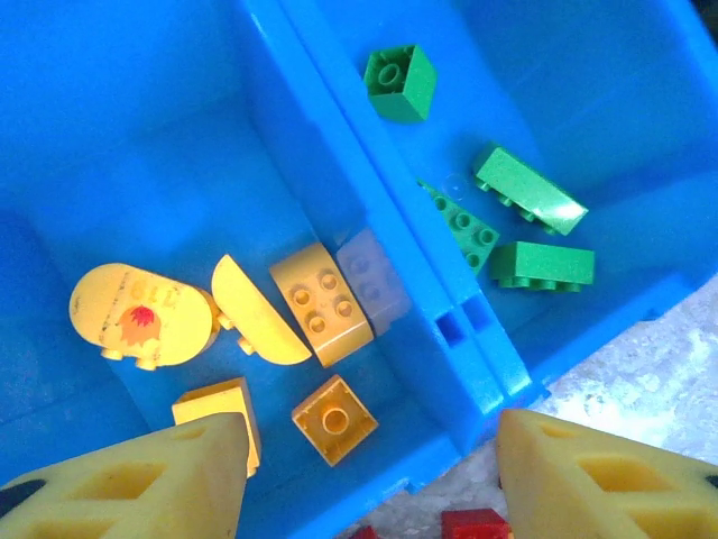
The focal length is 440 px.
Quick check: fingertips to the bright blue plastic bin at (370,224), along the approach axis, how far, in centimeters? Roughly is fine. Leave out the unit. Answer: 7
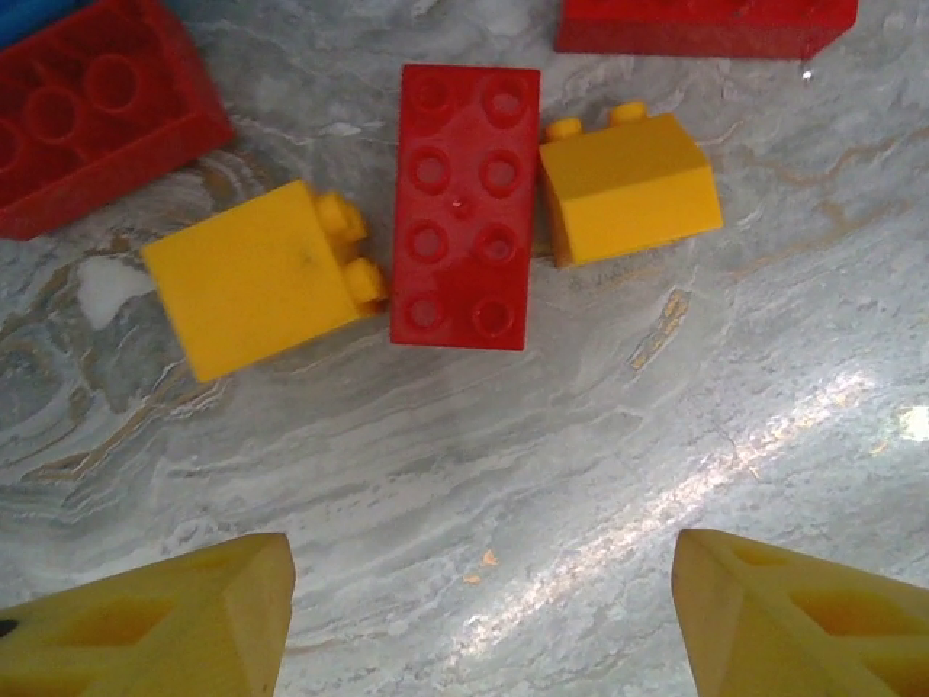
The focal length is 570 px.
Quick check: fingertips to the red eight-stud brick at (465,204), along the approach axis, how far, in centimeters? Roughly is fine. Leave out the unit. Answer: 6
